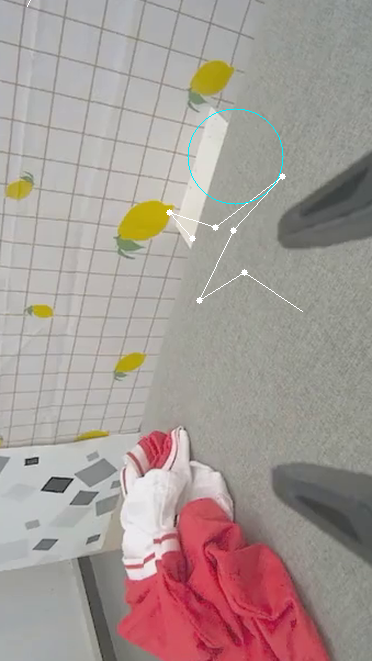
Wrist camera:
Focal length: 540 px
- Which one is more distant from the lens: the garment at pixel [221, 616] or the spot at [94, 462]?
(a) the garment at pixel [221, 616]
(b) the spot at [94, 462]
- (b) the spot at [94, 462]
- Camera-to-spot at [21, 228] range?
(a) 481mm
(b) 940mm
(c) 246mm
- (b) 940mm
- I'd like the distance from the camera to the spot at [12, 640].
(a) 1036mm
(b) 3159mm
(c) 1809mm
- (c) 1809mm
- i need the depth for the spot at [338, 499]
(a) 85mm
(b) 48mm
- (a) 85mm
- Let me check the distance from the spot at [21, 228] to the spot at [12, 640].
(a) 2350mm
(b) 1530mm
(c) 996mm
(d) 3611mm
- (b) 1530mm
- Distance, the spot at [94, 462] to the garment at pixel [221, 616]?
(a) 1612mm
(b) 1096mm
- (b) 1096mm
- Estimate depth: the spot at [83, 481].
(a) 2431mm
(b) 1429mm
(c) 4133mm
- (b) 1429mm
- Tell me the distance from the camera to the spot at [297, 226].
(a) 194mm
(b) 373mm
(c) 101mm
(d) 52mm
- (c) 101mm
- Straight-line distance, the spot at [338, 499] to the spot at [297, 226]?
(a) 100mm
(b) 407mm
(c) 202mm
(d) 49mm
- (d) 49mm
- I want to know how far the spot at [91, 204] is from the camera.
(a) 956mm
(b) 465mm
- (a) 956mm
